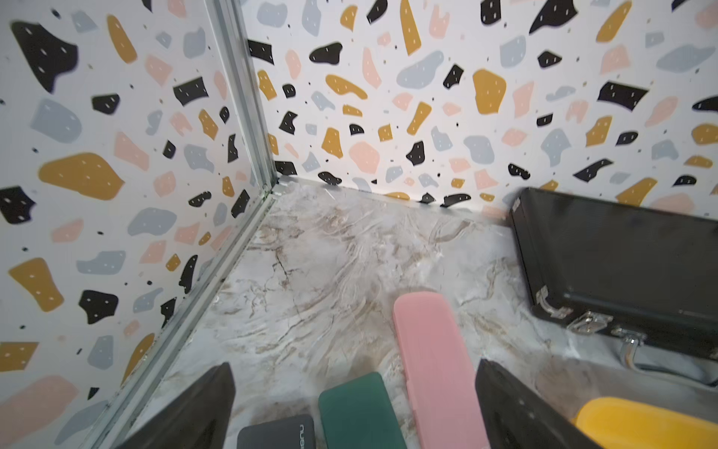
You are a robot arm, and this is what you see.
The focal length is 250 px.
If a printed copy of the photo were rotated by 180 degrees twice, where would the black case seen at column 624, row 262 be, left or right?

right

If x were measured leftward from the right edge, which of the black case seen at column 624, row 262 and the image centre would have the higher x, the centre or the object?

the centre

